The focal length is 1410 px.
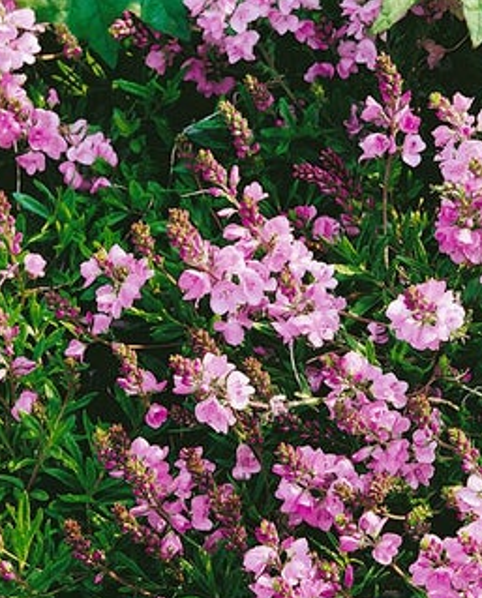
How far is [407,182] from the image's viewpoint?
344cm

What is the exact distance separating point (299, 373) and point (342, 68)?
2.69ft

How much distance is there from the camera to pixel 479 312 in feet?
10.7

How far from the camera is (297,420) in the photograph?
3.05 m

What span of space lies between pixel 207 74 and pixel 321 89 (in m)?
0.35

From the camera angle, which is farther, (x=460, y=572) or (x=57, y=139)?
(x=57, y=139)

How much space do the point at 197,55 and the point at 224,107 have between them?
1.74 feet

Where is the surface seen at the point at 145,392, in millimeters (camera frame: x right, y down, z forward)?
(-213, 209, 3147)

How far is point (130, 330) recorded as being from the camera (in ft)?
11.3

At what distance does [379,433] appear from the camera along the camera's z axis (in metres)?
2.97

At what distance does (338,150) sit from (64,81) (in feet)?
2.58

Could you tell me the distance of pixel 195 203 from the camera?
348 centimetres

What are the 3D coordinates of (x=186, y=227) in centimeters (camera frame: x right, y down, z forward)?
(-11, -15, 295)

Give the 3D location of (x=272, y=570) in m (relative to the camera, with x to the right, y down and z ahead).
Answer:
(0.07, 0.56, 2.90)

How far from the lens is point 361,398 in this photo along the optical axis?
3.00m

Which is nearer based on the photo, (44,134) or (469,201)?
(469,201)

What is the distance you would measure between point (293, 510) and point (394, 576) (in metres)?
0.30

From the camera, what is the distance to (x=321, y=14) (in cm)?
364

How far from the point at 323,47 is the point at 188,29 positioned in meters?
0.35

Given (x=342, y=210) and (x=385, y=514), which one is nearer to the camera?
(x=385, y=514)

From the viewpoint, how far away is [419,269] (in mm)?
3237
